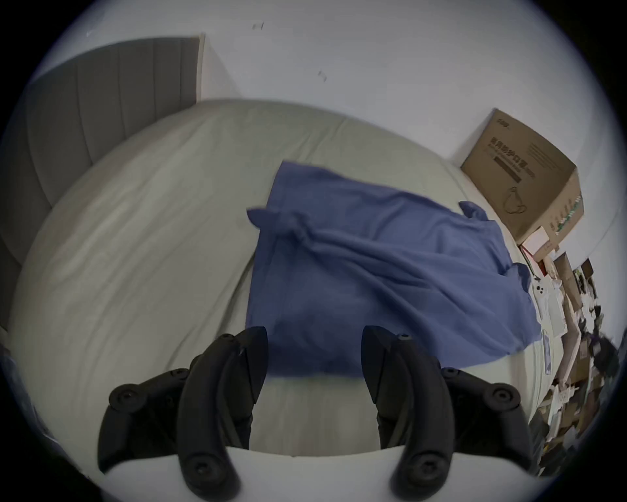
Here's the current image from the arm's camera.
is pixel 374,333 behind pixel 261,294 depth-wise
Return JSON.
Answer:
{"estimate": false}
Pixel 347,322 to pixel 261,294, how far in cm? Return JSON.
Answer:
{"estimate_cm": 7.4}
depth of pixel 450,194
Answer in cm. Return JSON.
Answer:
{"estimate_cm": 42.6}
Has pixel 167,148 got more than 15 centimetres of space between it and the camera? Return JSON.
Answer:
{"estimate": true}
